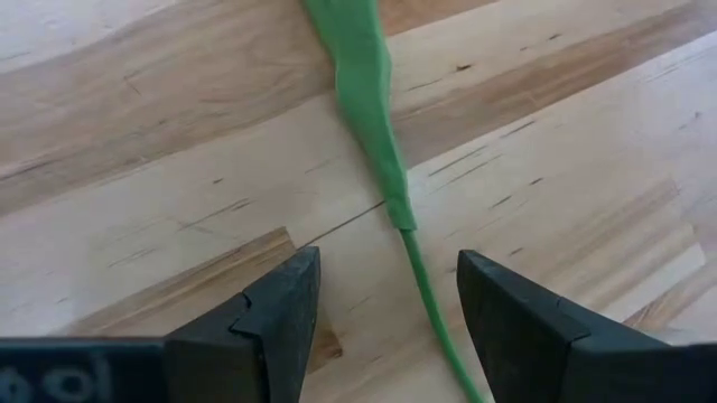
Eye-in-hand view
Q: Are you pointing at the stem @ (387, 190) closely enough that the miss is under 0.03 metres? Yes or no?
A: Yes
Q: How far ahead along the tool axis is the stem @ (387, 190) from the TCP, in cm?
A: 1.5 centimetres
